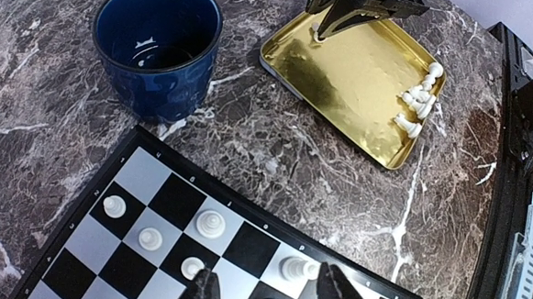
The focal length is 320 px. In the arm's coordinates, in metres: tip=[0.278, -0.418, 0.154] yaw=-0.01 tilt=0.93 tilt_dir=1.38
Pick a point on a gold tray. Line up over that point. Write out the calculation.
Gold tray: pixel (352, 76)
Spot straight below the gripper: (224, 274)
Error right in the image ~ 0.124 m
Error up in the image ~ 0.186 m
Image right, in the arm's axes = (cos(yaw), sin(yaw)) = (cos(-0.01), sin(-0.01)) = (1.000, -0.010)
Image up, in the arm's axes = (-sin(yaw), cos(yaw)) = (0.010, 1.000)
Move = error right * image right + error up * image up = 0.124 * (1.000, -0.010) + 0.186 * (0.010, 1.000) = (0.126, 0.185) m
New position = tip + move = (0.278, -0.418) + (0.126, 0.185) = (0.404, -0.233) m
Distance to move = sqrt(0.126**2 + 0.185**2) = 0.224 m
Lined up to begin with (within 0.02 m)? 0.224 >= 0.02, so no
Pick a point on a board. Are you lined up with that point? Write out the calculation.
Board: pixel (93, 282)
Spot straight below the gripper: (224, 274)
Error right in the image ~ -0.095 m
Error up in the image ~ -0.014 m
Image right, in the arm's axes = (cos(yaw), sin(yaw)) = (cos(-0.01), sin(-0.01)) = (1.000, -0.010)
Image up, in the arm's axes = (-sin(yaw), cos(yaw)) = (0.010, 1.000)
Move = error right * image right + error up * image up = -0.095 * (1.000, -0.010) + (-0.014) * (0.010, 1.000) = (-0.095, -0.013) m
New position = tip + move = (0.278, -0.418) + (-0.095, -0.013) = (0.183, -0.431) m
Distance to move = sqrt((-0.095)**2 + (-0.013)**2) = 0.096 m
Lined up (within 0.02 m)? 0.096 >= 0.02, so no
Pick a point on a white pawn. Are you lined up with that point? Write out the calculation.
White pawn: pixel (413, 128)
Spot straight below the gripper: (224, 274)
Error right in the image ~ 0.179 m
Error up in the image ~ 0.126 m
Image right, in the arm's axes = (cos(yaw), sin(yaw)) = (cos(-0.01), sin(-0.01)) = (1.000, -0.010)
Image up, in the arm's axes = (-sin(yaw), cos(yaw)) = (0.010, 1.000)
Move = error right * image right + error up * image up = 0.179 * (1.000, -0.010) + 0.126 * (0.010, 1.000) = (0.180, 0.124) m
New position = tip + move = (0.278, -0.418) + (0.180, 0.124) = (0.458, -0.294) m
Distance to move = sqrt(0.180**2 + 0.124**2) = 0.219 m
Lined up (within 0.02 m)? 0.219 >= 0.02, so no
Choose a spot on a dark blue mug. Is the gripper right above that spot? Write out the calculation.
Dark blue mug: pixel (156, 29)
Spot straight below the gripper: (224, 274)
Error right in the image ~ -0.072 m
Error up in the image ~ 0.189 m
Image right, in the arm's axes = (cos(yaw), sin(yaw)) = (cos(-0.01), sin(-0.01)) = (1.000, -0.010)
Image up, in the arm's axes = (-sin(yaw), cos(yaw)) = (0.010, 1.000)
Move = error right * image right + error up * image up = -0.072 * (1.000, -0.010) + 0.189 * (0.010, 1.000) = (-0.070, 0.190) m
New position = tip + move = (0.278, -0.418) + (-0.070, 0.190) = (0.208, -0.228) m
Distance to move = sqrt((-0.070)**2 + 0.190**2) = 0.202 m
Lined up (within 0.02 m)? 0.202 >= 0.02, so no
